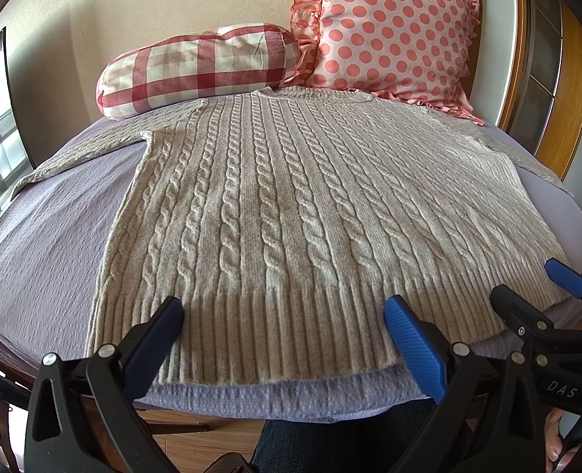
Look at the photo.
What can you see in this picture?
I can see a beige cable-knit sweater, a checked pillow, a polka dot pillow, a greyish sheet, black gripper parts with blue tips and a bit of wooden floor.
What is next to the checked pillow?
A pillow with a polka dot pattern is next to it.
Give me the depth of point column 300, row 379.
About 8.9 centimeters.
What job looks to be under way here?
It looks like a knitted sweater is laid out flat, probably to be folded.
